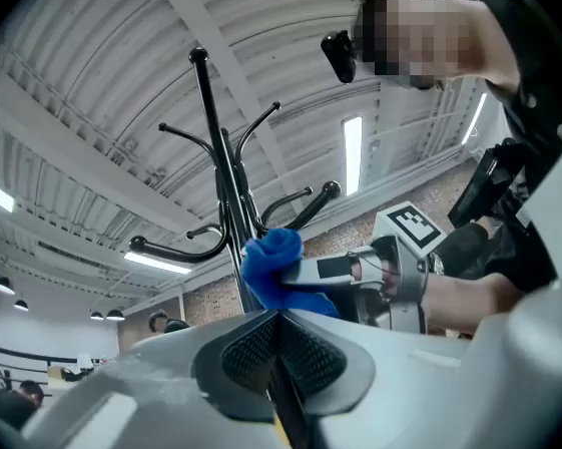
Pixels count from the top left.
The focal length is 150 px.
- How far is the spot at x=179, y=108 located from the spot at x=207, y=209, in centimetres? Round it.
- 149 cm.
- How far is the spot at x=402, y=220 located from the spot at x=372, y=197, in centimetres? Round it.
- 322 cm.
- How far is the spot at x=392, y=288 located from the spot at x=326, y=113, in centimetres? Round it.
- 207 cm.
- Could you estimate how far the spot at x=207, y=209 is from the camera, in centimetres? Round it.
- 225 cm.
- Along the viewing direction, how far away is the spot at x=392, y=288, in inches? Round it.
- 5 in.
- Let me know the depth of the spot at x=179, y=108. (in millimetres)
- 1057 mm.
